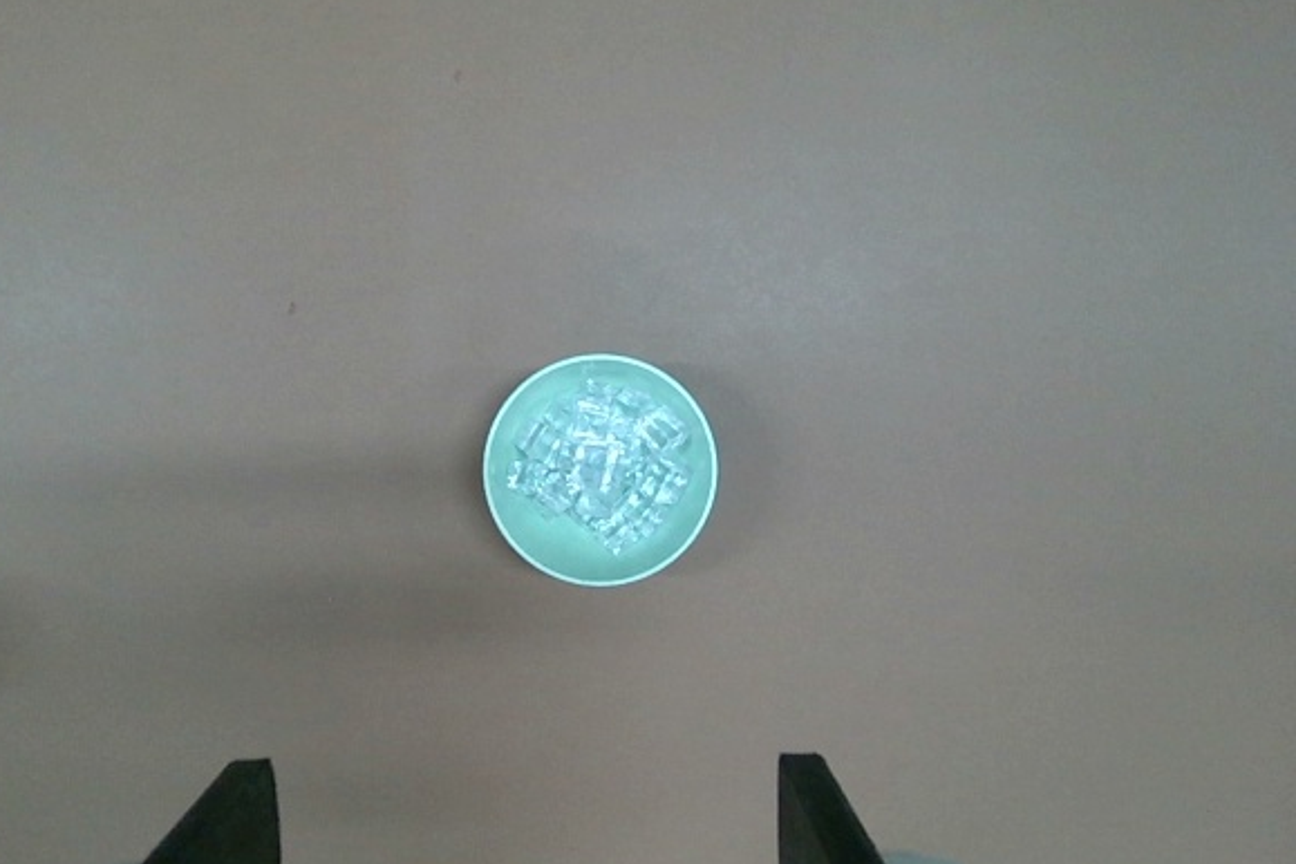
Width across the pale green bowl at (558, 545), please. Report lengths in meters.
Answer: I'd estimate 0.135 meters.
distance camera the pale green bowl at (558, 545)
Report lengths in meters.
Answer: Approximately 0.523 meters.
